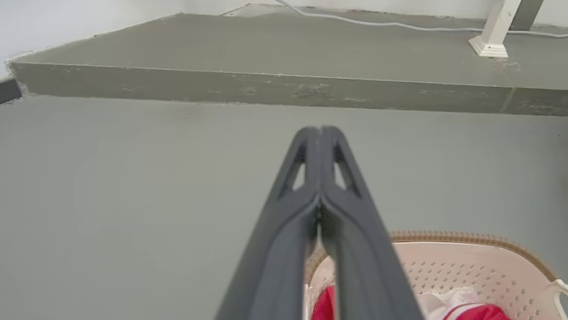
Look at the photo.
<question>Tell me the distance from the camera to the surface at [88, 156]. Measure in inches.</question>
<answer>Roughly 27.4 in from the viewpoint.</answer>
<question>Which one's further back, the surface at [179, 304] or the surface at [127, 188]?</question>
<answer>Looks like the surface at [127, 188].</answer>
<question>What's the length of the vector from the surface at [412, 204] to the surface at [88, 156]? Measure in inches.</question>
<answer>About 21.8 in, straight-line.</answer>
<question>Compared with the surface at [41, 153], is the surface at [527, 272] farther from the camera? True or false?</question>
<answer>False.</answer>
